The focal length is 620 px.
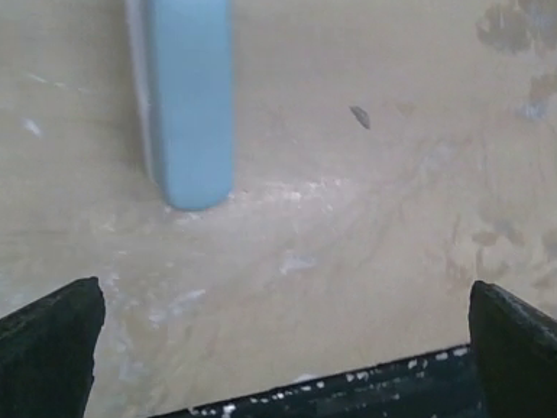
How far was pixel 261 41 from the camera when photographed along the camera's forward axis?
27.3 centimetres

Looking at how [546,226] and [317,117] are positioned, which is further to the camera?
[546,226]

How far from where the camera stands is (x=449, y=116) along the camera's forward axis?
0.32 m

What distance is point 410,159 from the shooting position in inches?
12.59

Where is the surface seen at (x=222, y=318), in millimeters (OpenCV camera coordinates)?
(-27, 53, 306)

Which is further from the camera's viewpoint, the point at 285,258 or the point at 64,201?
the point at 285,258

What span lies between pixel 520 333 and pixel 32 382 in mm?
87

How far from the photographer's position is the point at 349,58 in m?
0.29

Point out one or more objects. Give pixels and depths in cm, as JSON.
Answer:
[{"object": "pale teal bar", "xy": [181, 62], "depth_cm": 21.5}]

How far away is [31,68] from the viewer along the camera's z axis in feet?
0.80

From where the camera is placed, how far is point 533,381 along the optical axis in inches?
4.09

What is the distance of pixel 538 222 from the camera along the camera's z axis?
1.202 feet

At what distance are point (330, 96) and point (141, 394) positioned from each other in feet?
0.55

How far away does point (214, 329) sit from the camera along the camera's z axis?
306 mm

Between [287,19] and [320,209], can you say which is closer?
[287,19]

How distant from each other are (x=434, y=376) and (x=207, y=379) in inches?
5.47

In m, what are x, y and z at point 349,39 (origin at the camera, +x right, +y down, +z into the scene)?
(0.034, -0.079, 0.288)

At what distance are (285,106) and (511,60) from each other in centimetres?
13.2
